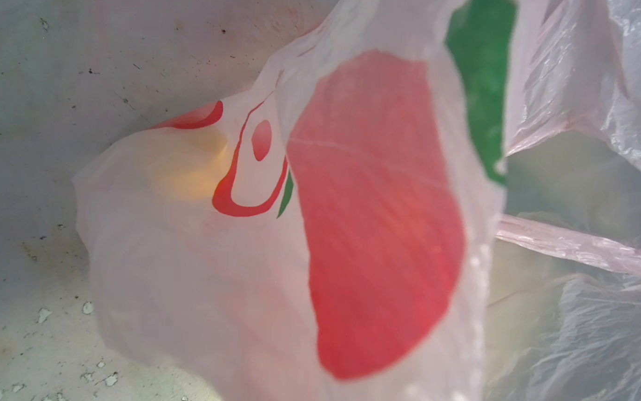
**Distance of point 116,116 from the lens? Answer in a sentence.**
The camera is 25.0 cm from point 116,116.

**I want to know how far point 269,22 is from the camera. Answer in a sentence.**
Its depth is about 30.6 cm.

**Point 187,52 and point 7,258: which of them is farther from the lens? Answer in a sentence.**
That's point 187,52.

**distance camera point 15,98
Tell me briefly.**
Close to 23.3 cm.

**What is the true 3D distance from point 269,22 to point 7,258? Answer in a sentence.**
They're about 25.7 cm apart.

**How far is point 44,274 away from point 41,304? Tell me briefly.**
Somewhere around 1.9 cm.

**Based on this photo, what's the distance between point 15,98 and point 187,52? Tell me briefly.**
Around 11.5 cm, point to point.

